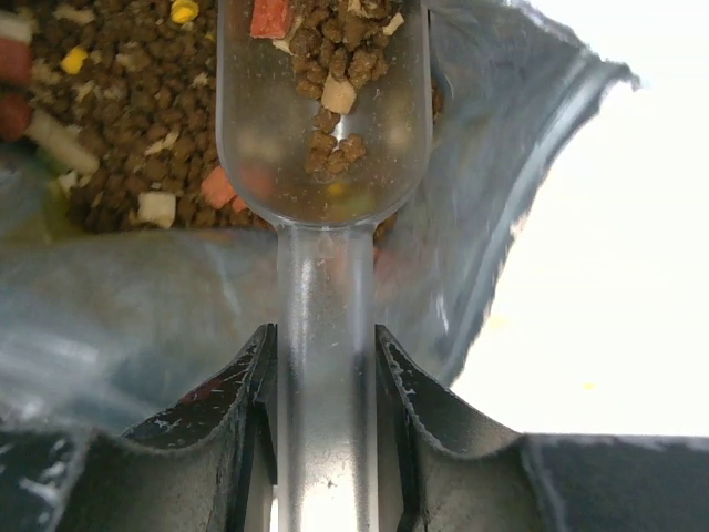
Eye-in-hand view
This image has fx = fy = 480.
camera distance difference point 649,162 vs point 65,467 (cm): 24
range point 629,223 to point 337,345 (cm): 22
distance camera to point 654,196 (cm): 27
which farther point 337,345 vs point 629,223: point 629,223
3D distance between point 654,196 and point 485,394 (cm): 14
